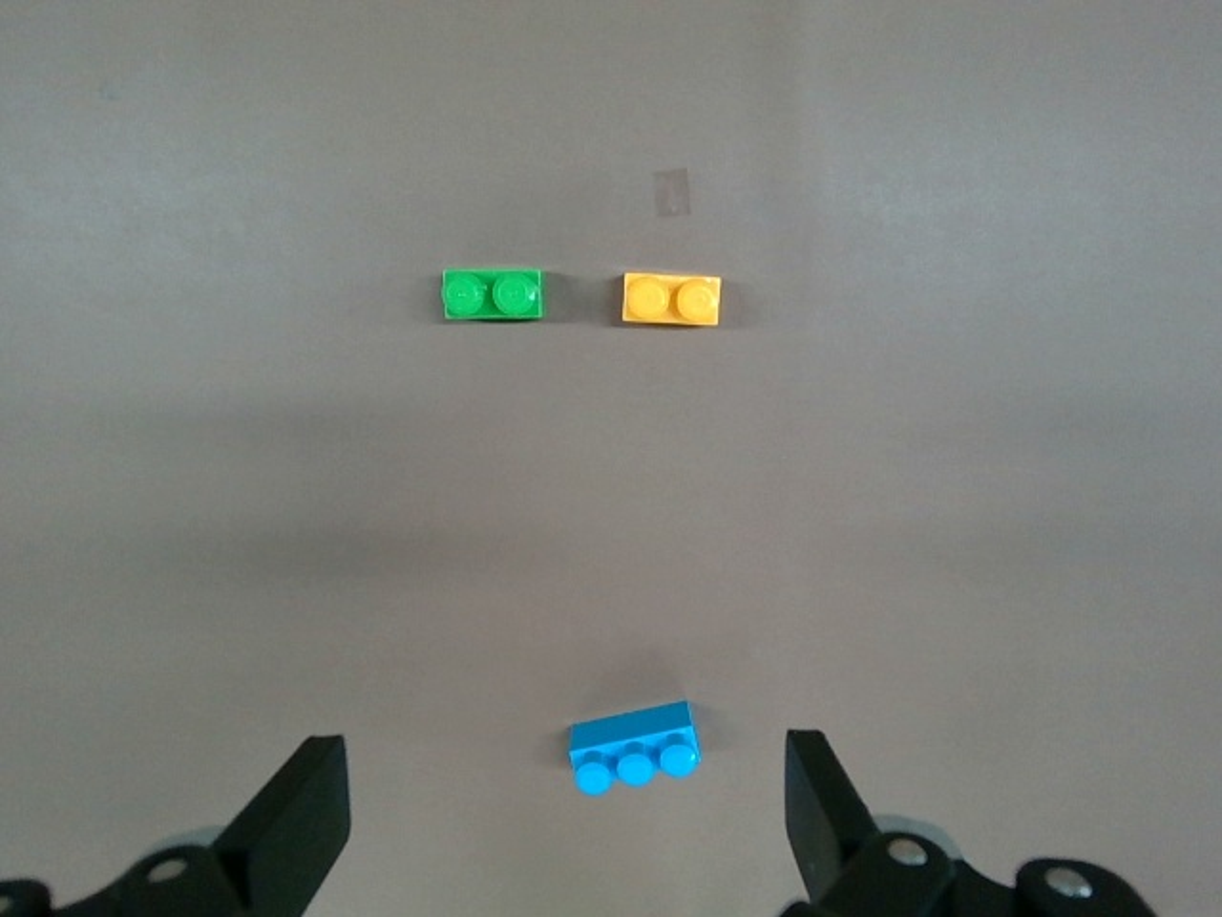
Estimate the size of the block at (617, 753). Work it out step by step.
Actual size ≈ 9.4 cm
Opposite edges: (572, 763), (697, 736)
Apparent size = √((697 - 572)² + (763 - 736)²) = 128 px
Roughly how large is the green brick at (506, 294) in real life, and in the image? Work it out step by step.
Actual size ≈ 6.4 cm
Opposite edges: (442, 294), (543, 294)
Apparent size = 543 - 442 = 101 px
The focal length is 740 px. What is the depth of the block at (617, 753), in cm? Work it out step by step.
Depth = focal length · actual size / apparent size = 740 · 9.4 / 128 = 54.3 cm
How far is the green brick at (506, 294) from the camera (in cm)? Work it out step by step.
Depth = focal length · actual size / apparent size = 740 · 6.4 / 101 = 46.9 cm
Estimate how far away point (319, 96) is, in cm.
48.1
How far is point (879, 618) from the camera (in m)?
0.57
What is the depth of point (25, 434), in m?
0.53
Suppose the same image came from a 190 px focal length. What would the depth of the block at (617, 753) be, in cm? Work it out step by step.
Depth = focal length · actual size / apparent size = 190 · 9.4 / 128 = 14.0 cm
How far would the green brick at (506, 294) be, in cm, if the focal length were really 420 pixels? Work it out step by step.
Depth = focal length · actual size / apparent size = 420 · 6.4 / 101 = 26.6 cm
